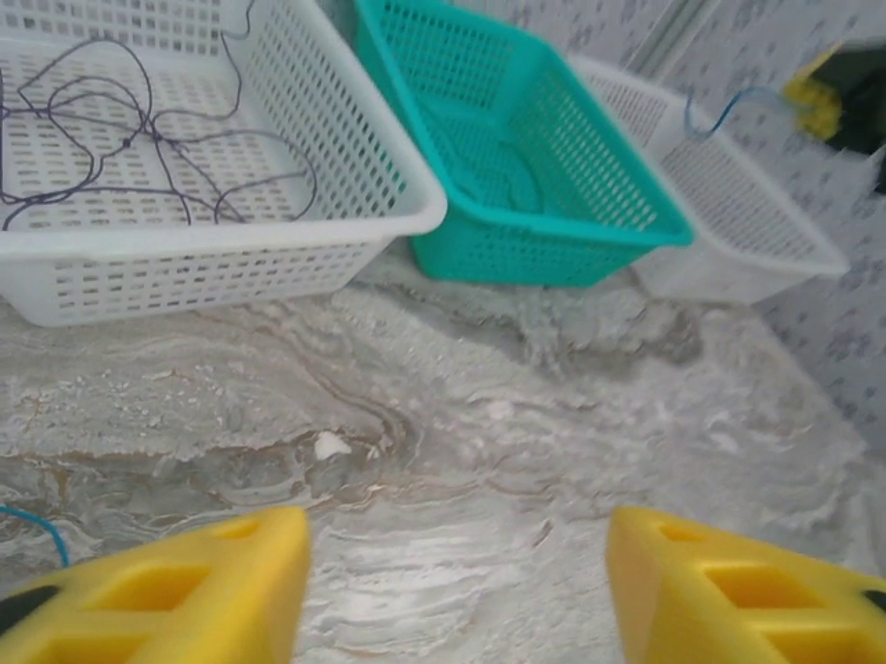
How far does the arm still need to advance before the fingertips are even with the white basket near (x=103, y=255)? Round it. The white basket near (x=103, y=255): 6 in.
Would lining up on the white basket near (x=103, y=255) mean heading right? No.
